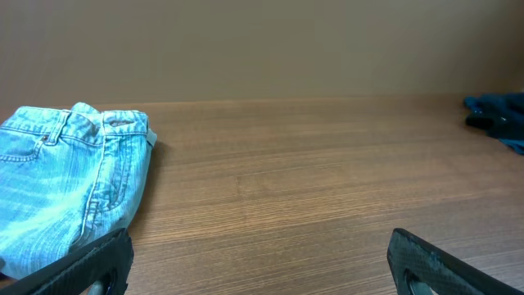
The denim shorts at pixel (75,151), left or right of the fingertips, and how much?
[A] right 23.8 cm [B] left 23.8 cm
B
Tool tip moves 11 cm along its heading. Still short of the denim shorts afterwards?
[A] Yes [B] No
A
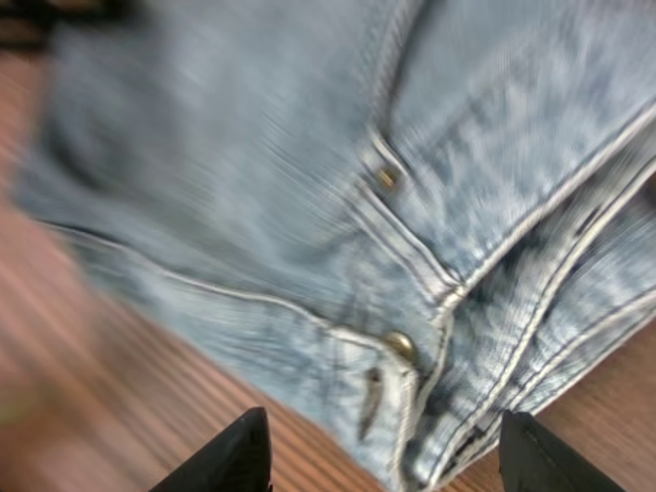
The denim, left or right of the fingertips, and how much?
[A] right 8.2 cm [B] left 8.2 cm
B
Tool tip moves 9 cm along its heading. Still short of the denim afterwards?
[A] Yes [B] No
A
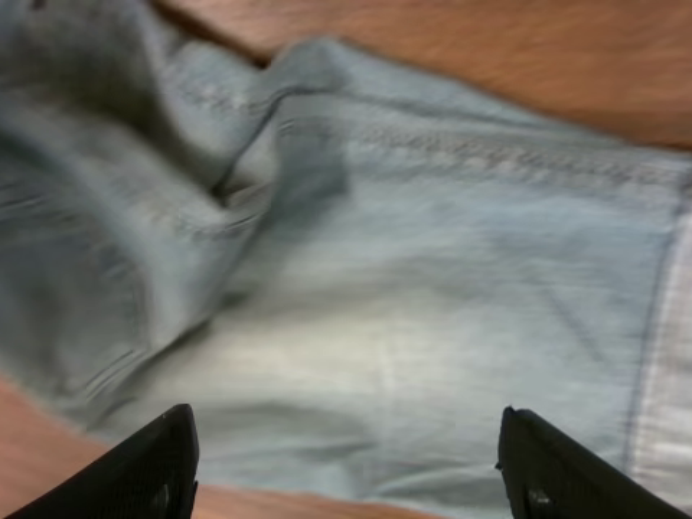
The denim at pixel (310,245), left or right of the fingertips, and how much?
[A] left 2.6 cm [B] right 2.6 cm
A
Tool tip moves 11 cm along its heading. Still short of the denim at pixel (310,245) afterwards?
[A] Yes [B] No
A
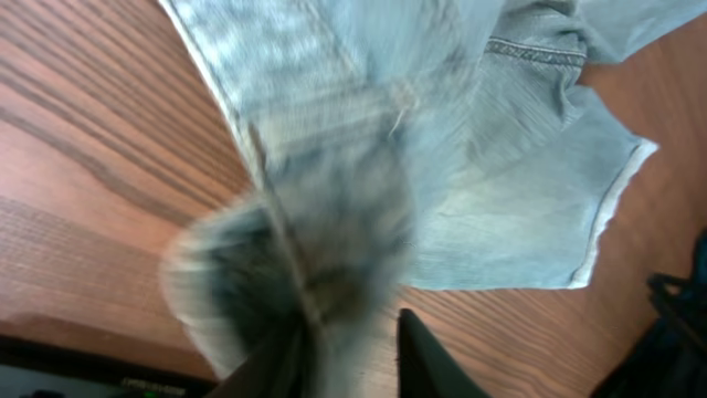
The denim, left or right of the fingertips, and how much?
[A] right 7.7 cm [B] left 7.7 cm
A
Tool tip moves 14 cm along its heading. Still short of the denim afterwards?
[A] Yes [B] No
A
